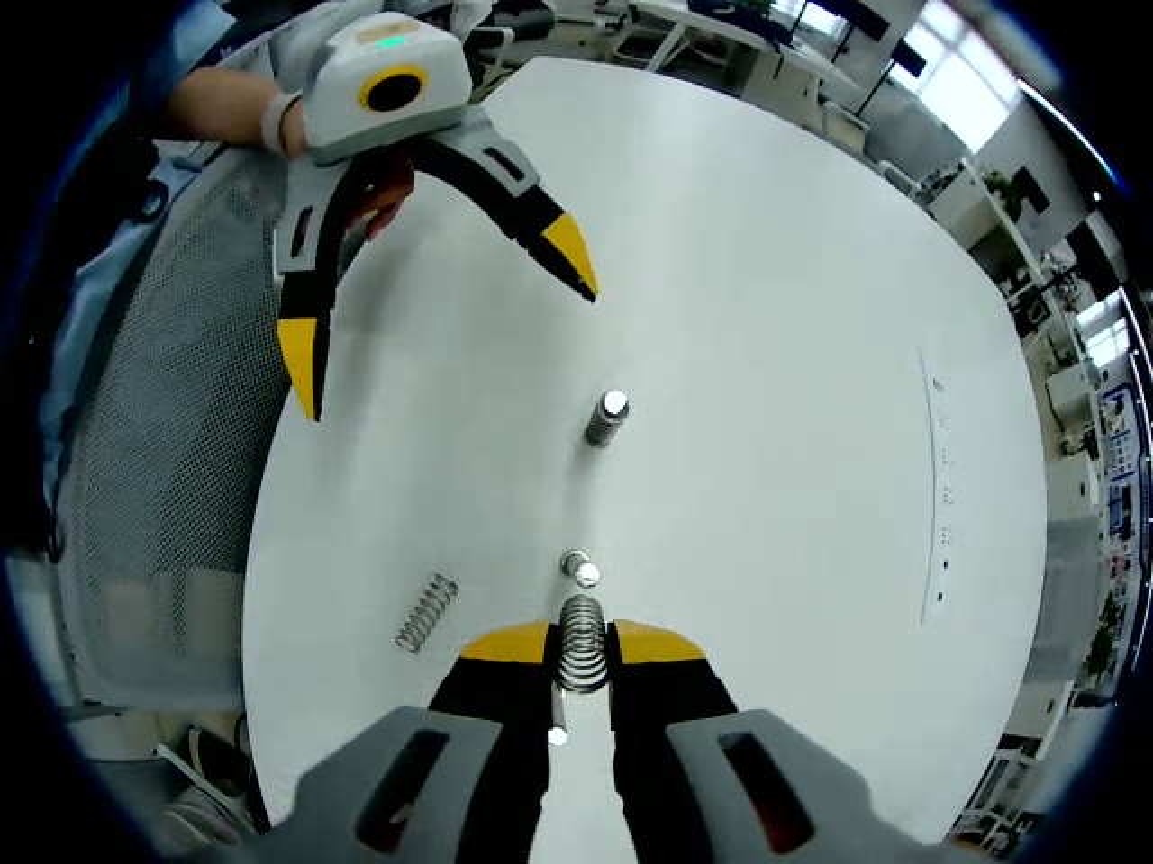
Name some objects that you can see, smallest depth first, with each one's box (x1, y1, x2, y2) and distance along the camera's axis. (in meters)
metal cylinder: [584, 391, 631, 448]; 0.178 m
metal cylinder: [560, 549, 602, 589]; 0.191 m

